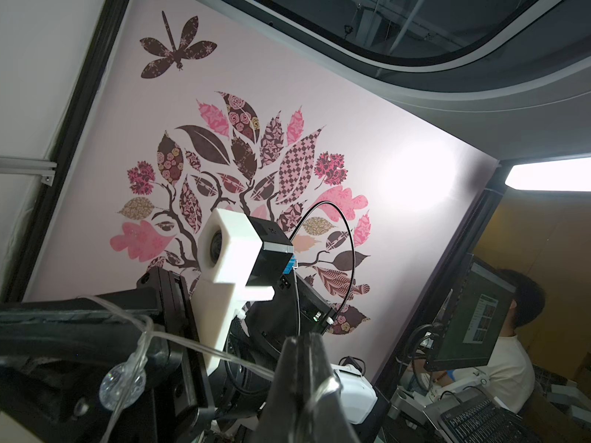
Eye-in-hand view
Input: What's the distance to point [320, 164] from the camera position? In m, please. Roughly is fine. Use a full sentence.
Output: The range from the camera to point [320, 164] is 0.65 m.
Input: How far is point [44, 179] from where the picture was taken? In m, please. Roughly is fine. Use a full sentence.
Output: From the viewpoint of this photo, point [44, 179] is 0.66 m away.
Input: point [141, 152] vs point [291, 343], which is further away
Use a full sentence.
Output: Of point [141, 152] and point [291, 343], the more distant from the viewpoint is point [141, 152].
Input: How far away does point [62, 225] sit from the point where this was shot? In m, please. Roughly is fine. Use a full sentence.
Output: From the lens, point [62, 225] is about 0.71 m away.
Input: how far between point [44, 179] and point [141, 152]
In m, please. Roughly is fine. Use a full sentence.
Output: The Euclidean distance from point [44, 179] to point [141, 152] measures 0.25 m.
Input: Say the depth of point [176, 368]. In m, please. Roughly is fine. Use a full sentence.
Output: From the viewpoint of this photo, point [176, 368] is 0.14 m away.
